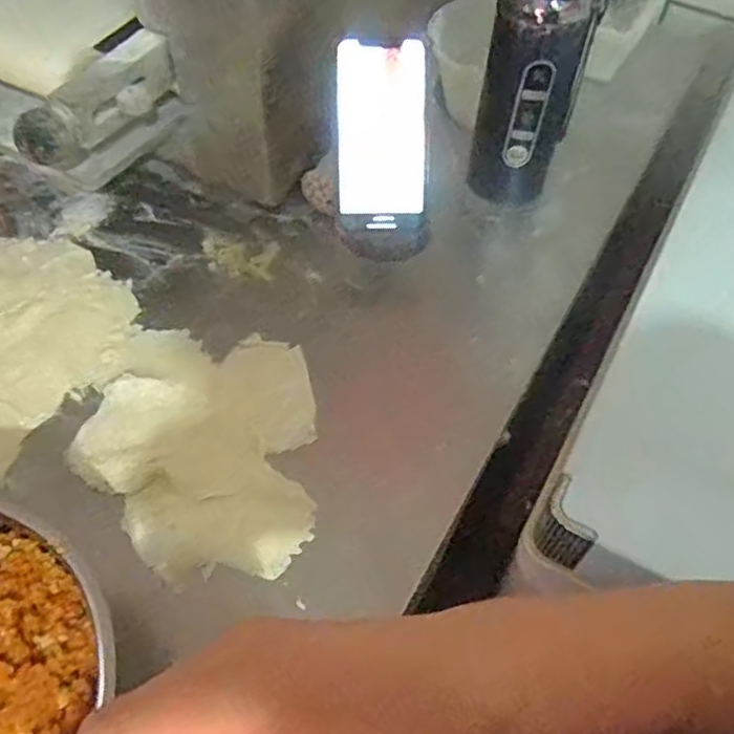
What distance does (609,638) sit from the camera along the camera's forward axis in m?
0.263

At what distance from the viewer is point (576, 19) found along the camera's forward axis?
521mm

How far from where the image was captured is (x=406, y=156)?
0.554 meters

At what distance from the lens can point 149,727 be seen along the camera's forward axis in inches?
7.44

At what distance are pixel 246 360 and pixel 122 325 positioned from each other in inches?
4.24

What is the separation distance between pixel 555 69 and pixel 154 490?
43.3 cm

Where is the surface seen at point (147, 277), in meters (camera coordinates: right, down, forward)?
(-0.186, -0.076, 0.593)

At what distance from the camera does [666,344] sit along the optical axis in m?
0.463

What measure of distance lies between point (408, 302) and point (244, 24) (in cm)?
24.0

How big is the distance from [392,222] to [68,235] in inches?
11.23

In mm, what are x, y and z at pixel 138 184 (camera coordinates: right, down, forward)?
(-218, -175, 670)

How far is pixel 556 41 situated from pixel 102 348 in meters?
0.417

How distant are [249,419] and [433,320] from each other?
17.4 centimetres

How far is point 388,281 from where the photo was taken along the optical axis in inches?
23.35

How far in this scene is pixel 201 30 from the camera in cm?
51.6

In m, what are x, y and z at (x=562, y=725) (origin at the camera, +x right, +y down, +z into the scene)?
(0.064, 0.117, 0.229)

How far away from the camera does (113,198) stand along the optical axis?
643mm

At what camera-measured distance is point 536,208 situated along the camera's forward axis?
2.143 ft

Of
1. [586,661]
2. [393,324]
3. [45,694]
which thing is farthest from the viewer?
[393,324]

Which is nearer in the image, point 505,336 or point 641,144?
point 505,336

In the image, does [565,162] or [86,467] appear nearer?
[86,467]

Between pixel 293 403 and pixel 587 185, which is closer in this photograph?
pixel 293 403

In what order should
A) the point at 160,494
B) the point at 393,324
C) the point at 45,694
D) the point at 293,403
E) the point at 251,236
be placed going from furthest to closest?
the point at 251,236 > the point at 393,324 > the point at 293,403 > the point at 160,494 > the point at 45,694
